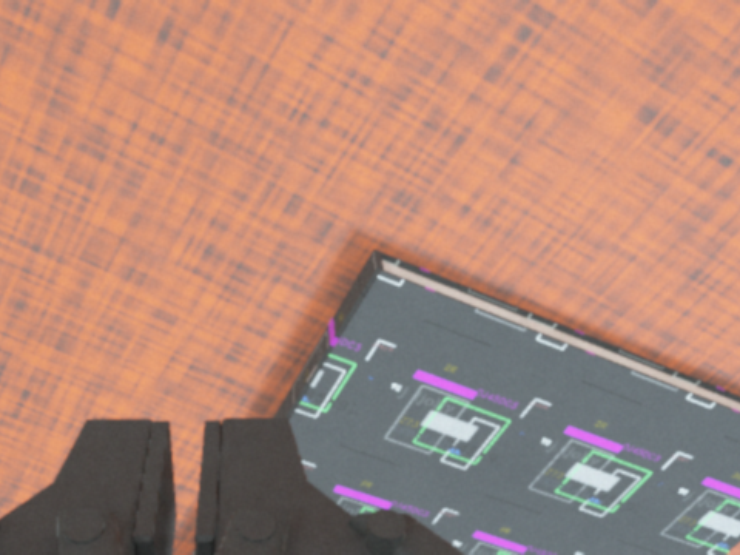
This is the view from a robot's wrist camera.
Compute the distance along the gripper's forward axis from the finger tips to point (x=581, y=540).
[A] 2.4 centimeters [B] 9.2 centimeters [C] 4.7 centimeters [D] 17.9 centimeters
[B] 9.2 centimeters
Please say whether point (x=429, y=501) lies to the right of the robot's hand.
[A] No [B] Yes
[B] Yes
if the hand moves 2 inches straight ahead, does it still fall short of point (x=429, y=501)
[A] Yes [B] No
[A] Yes
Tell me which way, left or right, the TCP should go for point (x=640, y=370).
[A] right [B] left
[A] right
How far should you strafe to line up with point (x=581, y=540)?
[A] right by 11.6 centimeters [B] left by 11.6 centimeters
[A] right by 11.6 centimeters
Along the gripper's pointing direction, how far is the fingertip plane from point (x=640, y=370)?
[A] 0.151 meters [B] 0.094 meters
[B] 0.094 meters
